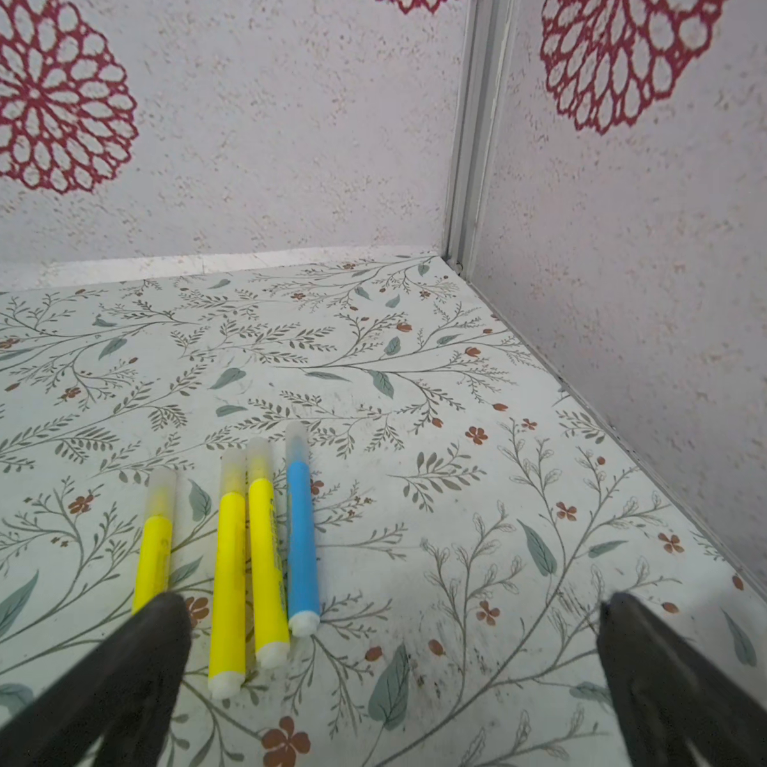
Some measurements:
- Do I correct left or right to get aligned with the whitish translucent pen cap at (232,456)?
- Left
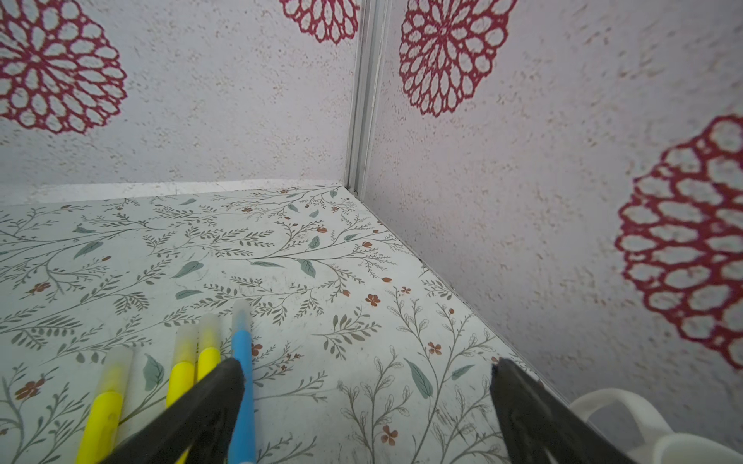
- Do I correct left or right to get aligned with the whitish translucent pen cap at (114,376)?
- Left
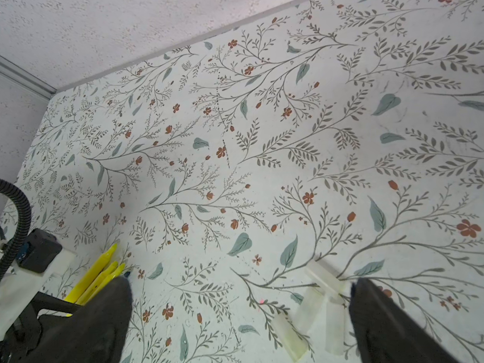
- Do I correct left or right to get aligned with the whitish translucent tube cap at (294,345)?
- Right
